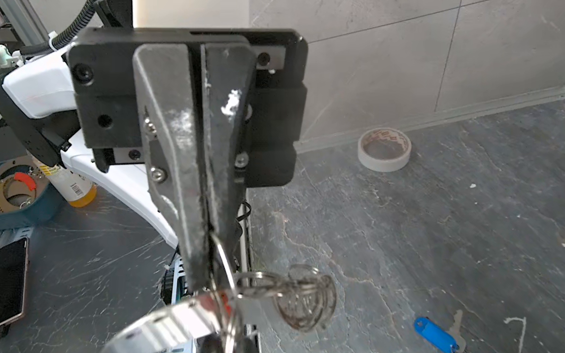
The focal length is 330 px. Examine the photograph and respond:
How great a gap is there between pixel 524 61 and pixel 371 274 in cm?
55.0

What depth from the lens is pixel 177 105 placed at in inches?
4.01

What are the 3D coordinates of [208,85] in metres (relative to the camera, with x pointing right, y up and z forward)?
(-0.026, 0.029, 0.108)

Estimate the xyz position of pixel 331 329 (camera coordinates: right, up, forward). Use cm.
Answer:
(6.2, -19.5, 47.8)

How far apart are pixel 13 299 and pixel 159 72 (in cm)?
63.2

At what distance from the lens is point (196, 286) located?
8.5 cm

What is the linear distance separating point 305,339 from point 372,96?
485mm

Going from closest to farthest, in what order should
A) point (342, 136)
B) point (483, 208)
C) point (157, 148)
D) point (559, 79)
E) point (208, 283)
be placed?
point (208, 283) → point (157, 148) → point (483, 208) → point (342, 136) → point (559, 79)

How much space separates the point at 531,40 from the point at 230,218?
2.740 ft

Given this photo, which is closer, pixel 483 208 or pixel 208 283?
pixel 208 283

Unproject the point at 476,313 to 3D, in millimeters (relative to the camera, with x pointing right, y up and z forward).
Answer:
(243, -163, 480)

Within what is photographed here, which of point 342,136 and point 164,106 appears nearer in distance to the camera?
point 164,106

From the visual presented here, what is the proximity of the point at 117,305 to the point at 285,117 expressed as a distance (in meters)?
0.507

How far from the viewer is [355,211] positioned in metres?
0.596

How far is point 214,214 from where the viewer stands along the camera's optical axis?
0.290 feet

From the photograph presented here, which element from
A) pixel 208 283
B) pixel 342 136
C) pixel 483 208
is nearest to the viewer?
pixel 208 283

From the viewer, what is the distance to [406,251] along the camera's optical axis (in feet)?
1.774

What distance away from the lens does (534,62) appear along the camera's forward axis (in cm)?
75.6

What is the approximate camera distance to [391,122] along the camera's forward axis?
2.624 ft

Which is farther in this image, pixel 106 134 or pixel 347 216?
pixel 347 216

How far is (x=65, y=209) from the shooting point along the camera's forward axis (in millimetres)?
665

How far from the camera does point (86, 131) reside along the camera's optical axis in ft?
0.447

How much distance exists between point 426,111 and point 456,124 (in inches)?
4.05
